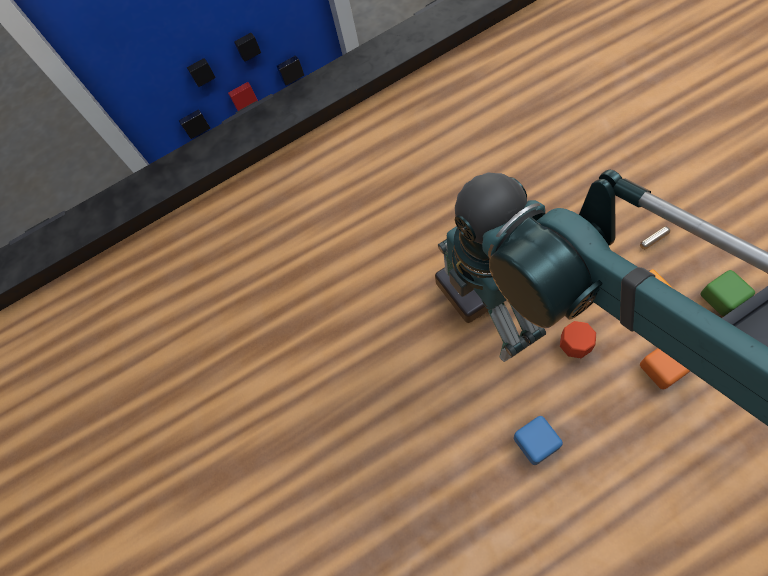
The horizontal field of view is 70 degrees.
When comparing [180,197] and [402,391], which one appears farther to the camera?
[180,197]

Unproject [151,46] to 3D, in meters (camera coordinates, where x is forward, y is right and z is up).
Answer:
(1.525, -0.644, 0.668)

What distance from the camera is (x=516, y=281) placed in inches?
22.91

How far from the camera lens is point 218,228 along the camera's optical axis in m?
1.236

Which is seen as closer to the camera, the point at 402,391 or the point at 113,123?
the point at 402,391

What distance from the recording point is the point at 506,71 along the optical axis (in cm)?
131.6

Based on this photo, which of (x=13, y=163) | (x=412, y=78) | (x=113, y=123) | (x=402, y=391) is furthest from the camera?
(x=13, y=163)

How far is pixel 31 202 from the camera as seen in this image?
242.6cm

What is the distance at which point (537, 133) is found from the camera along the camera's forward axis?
48.27 inches

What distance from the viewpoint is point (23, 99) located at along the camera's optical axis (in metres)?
2.725

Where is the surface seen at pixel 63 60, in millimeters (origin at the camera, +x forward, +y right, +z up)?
(1429, -831, 590)

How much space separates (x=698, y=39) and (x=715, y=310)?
0.686m

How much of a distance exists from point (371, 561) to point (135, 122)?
1.426 m

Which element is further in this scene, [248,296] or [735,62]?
[735,62]

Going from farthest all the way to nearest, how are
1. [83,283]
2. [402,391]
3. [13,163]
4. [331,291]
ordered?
[13,163]
[83,283]
[331,291]
[402,391]

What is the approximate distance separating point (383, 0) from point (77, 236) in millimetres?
2046

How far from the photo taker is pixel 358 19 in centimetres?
263.7

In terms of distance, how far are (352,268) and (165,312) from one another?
1.333 feet

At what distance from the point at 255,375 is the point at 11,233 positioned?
6.272 ft

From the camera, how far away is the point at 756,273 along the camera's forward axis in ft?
3.354

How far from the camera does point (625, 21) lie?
1331mm

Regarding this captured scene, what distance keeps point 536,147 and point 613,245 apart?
0.283 meters

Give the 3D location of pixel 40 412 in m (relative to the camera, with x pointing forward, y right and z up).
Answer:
(1.103, -0.688, -0.249)
